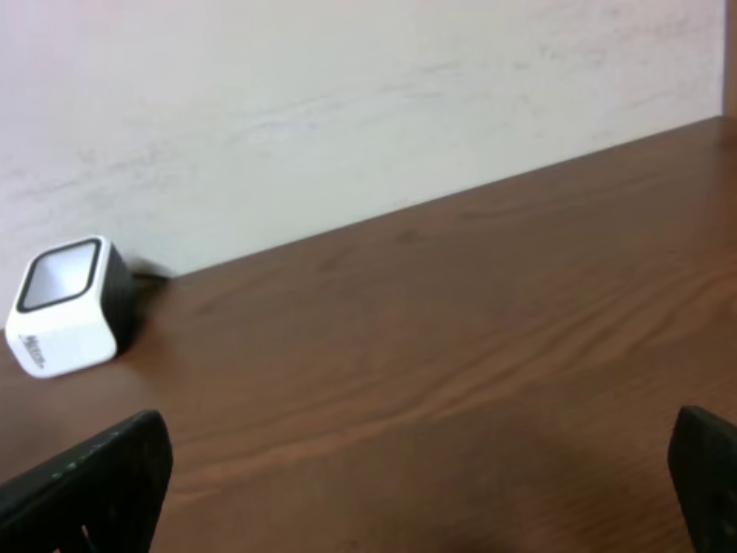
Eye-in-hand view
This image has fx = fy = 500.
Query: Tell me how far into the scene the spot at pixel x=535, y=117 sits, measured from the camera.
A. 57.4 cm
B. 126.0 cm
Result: A.
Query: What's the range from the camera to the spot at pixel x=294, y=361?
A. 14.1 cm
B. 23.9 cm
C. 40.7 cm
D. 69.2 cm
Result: C.
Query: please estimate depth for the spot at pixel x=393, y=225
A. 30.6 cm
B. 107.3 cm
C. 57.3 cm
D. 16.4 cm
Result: C.
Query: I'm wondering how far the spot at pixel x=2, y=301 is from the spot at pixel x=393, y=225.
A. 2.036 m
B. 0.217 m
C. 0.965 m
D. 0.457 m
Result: D.
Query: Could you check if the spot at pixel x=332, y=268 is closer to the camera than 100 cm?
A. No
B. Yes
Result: B.
